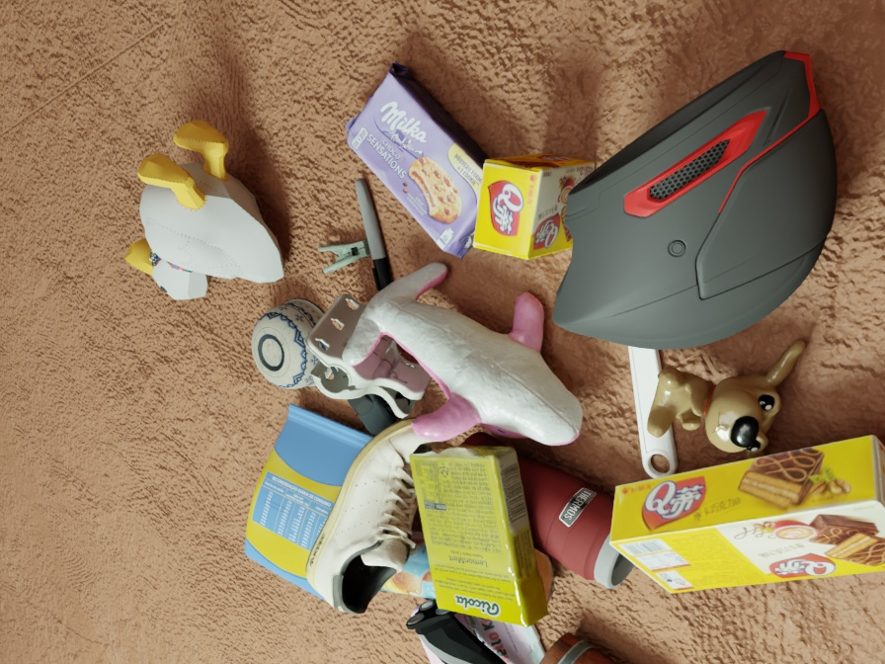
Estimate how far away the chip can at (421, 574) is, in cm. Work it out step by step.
Edges: (394, 574), (552, 584)
Actual size parallel to the image plane ≈ 18.1 cm
Apparent size = √((552 − 394)² + (584 − 574)²) = 158 px
Focal length ≈ 910 px
Depth = focal length × actual size ÷ apparent size = 910 × 18.1 ÷ 158 = 104.2 cm
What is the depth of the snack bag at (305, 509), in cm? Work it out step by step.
Edges: (328, 418), (277, 574)
Actual size parallel to the image plane ≈ 20.7 cm
Apparent size = √((328 − 277)² + (574 − 418)²) = 164 px
Depth = focal length × actual size ÷ apparent size = 910 × 20.7 ÷ 164 = 114.9 cm
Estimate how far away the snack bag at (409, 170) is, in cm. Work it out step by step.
Edges: (353, 117), (470, 249)
Actual size parallel to the image plane ≈ 18.3 cm
Apparent size = √((470 − 353)² + (249 − 117)²) = 176 px
Depth = focal length × actual size ÷ apparent size = 910 × 18.3 ÷ 176 = 94.6 cm
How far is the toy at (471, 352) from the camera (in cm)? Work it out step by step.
Edges: (343, 351), (578, 435)
Actual size parallel to the image plane ≈ 26.1 cm
Apparent size = √((578 − 343)² + (435 − 351)²) = 250 px
Depth = focal length × actual size ÷ apparent size = 910 × 26.1 ÷ 250 = 95.0 cm
